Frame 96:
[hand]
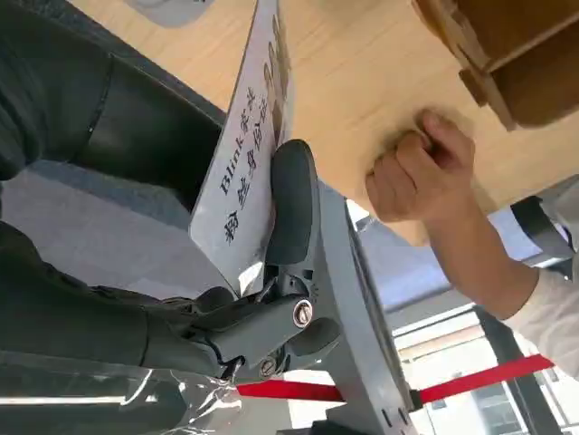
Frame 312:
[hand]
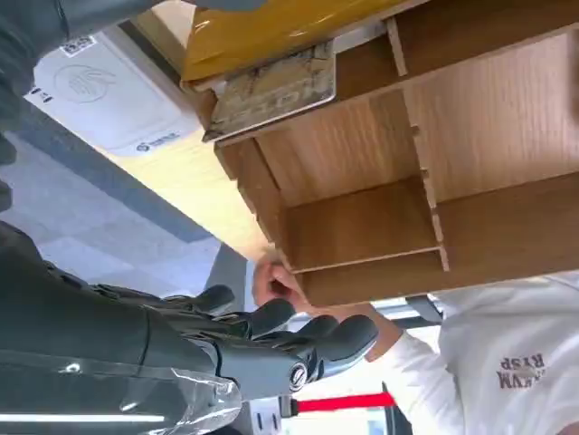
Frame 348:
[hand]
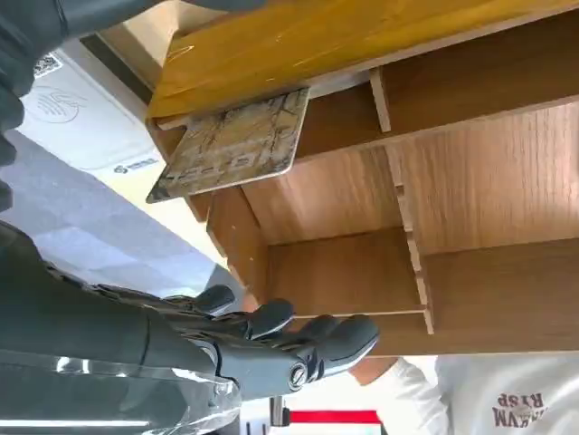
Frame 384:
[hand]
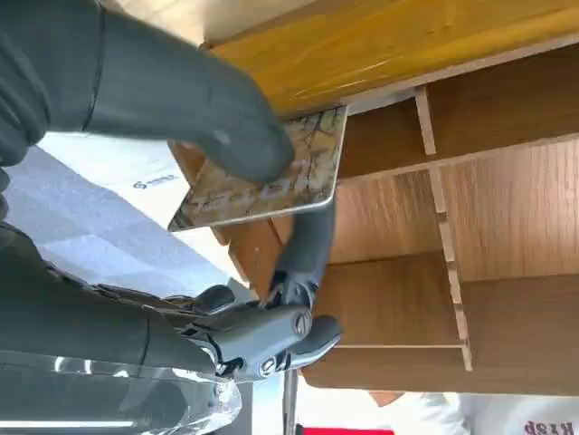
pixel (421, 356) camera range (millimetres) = 229
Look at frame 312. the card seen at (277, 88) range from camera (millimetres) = 159
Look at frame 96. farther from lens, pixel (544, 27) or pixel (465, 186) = pixel (465, 186)
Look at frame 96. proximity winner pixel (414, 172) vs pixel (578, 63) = pixel (578, 63)
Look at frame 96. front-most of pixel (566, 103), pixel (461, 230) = pixel (566, 103)
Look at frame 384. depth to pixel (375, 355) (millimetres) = 238
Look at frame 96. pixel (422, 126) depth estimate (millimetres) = 381
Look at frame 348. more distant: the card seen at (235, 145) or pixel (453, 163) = pixel (453, 163)
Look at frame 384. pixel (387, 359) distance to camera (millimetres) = 235
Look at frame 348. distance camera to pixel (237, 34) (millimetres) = 182
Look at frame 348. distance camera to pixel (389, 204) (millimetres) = 237
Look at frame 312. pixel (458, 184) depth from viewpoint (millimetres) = 269
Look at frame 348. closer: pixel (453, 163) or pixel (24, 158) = pixel (453, 163)
